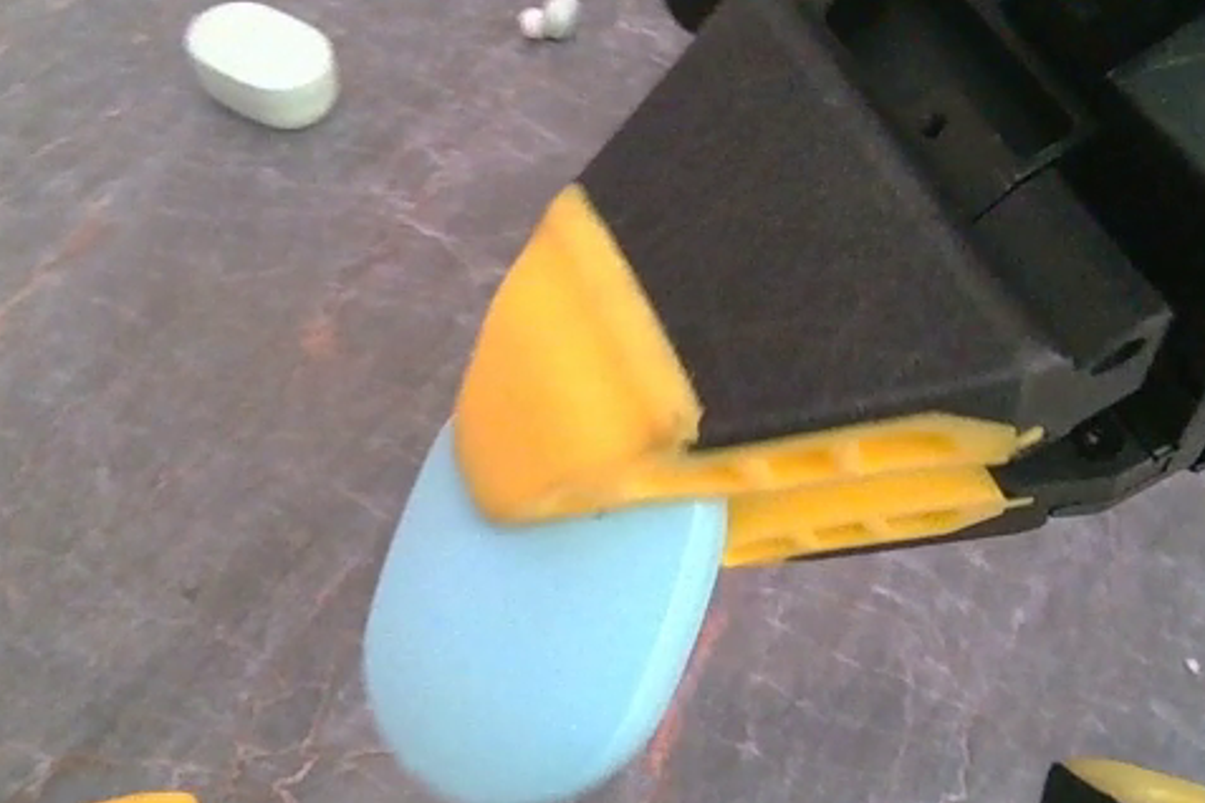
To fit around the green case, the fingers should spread 43 mm.
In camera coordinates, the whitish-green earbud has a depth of 423 mm.
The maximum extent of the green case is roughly 62 mm.
